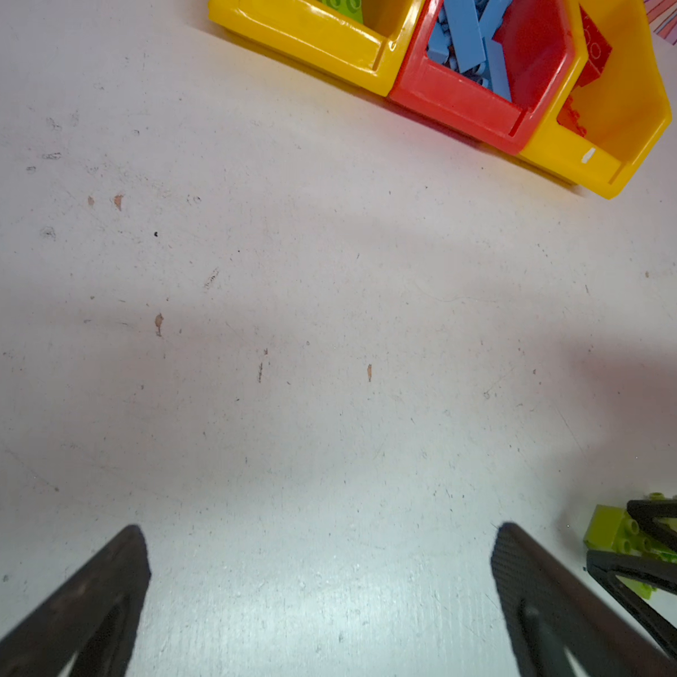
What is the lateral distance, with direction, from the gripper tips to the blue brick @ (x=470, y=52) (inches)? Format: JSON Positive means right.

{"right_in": 4.5}

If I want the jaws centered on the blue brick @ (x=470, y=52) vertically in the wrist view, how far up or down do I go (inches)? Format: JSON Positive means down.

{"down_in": -5.3}

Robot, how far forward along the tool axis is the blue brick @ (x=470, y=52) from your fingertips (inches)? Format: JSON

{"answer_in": 10.9}

